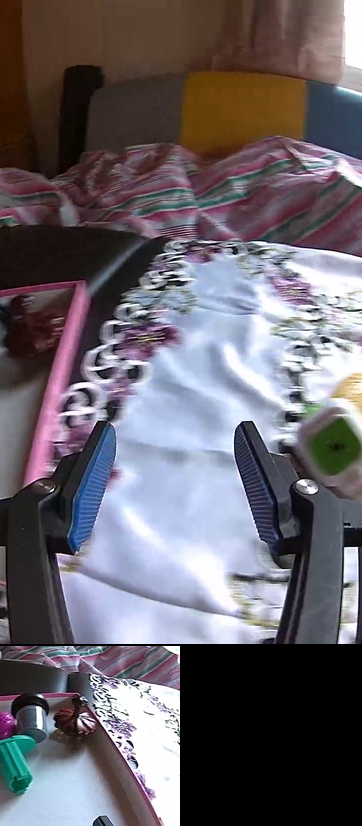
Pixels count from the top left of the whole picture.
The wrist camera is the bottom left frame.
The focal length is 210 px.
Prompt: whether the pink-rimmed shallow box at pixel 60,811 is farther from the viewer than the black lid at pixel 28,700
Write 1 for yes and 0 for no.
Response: 0

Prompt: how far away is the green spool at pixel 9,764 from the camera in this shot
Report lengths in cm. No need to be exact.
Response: 22 centimeters

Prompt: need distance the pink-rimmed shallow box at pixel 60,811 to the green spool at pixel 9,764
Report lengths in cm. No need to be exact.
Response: 8 centimeters

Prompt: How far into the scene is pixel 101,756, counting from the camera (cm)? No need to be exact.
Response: 31 centimeters

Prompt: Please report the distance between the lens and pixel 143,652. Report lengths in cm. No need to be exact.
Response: 74 centimeters

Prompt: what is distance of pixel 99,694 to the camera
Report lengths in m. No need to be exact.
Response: 0.47 meters

